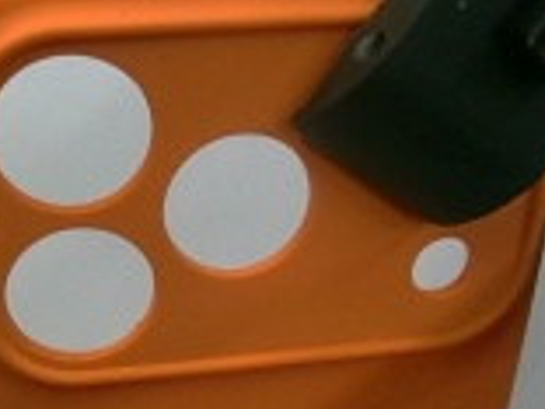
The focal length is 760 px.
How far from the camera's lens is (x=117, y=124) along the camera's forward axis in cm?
27.9

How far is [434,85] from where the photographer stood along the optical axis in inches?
2.49

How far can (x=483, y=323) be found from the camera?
9.9 cm

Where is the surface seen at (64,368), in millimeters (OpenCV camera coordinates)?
(-21, 16, 73)

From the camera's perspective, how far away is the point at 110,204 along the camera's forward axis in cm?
6.9

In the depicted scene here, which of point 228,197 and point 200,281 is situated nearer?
point 200,281

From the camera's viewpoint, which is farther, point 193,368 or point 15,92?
point 15,92

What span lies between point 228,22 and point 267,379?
3.7cm

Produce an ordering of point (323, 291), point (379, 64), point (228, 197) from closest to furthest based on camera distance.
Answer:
point (379, 64) < point (323, 291) < point (228, 197)

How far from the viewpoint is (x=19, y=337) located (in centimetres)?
7.1

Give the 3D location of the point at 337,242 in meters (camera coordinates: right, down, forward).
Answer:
(0.006, 0.004, 0.080)

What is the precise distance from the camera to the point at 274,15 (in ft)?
0.232

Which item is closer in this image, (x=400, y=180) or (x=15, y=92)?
(x=400, y=180)

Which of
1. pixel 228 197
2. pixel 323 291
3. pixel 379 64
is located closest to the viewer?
pixel 379 64

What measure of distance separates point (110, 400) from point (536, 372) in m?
0.192

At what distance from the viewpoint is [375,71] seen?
6.2cm

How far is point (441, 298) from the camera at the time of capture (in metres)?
0.096

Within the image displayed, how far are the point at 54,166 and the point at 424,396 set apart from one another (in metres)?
0.193

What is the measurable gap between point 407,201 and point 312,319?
25mm

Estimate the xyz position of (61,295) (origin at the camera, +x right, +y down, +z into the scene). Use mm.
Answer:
(-67, 29, 232)

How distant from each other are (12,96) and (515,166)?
24.6 centimetres

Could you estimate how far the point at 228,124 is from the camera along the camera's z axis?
70 millimetres
